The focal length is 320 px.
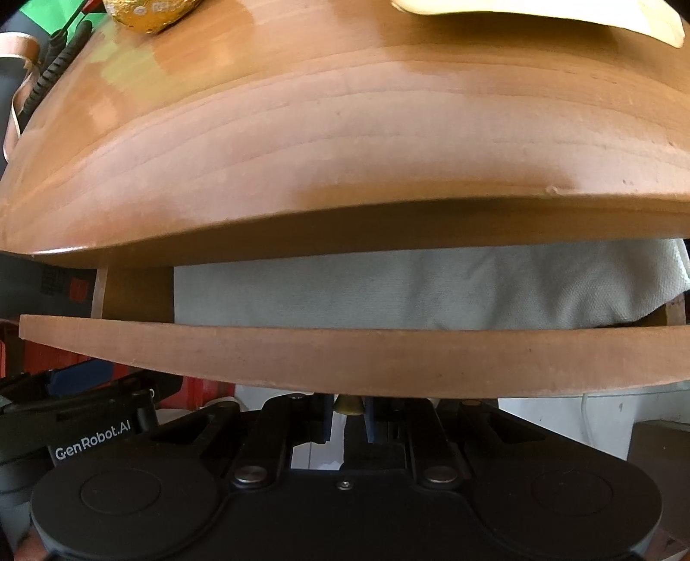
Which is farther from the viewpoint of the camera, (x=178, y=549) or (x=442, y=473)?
(x=442, y=473)

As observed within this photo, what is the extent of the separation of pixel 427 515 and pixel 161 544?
44 millimetres

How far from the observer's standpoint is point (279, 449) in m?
0.067

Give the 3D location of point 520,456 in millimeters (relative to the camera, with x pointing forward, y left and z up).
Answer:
(57, -37, -33)

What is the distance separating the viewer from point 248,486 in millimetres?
52

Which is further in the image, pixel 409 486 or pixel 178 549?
pixel 409 486

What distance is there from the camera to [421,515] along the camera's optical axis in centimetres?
4.5

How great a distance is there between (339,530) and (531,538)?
31 mm

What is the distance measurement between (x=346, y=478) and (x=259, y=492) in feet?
0.055

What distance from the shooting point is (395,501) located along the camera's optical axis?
0.160 feet

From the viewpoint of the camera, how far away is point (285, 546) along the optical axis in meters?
0.038

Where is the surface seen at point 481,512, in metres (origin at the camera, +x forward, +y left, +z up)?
(0.043, -0.022, -0.036)

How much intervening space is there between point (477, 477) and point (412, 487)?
0.043ft

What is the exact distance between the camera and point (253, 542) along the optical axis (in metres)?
0.038

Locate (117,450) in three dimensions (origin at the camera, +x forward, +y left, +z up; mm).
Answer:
(54, 53, -34)

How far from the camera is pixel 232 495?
4.8cm

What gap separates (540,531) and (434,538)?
0.71 inches

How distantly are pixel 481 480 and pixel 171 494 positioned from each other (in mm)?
58

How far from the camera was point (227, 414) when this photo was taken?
8.5 cm

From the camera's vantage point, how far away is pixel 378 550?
0.123ft
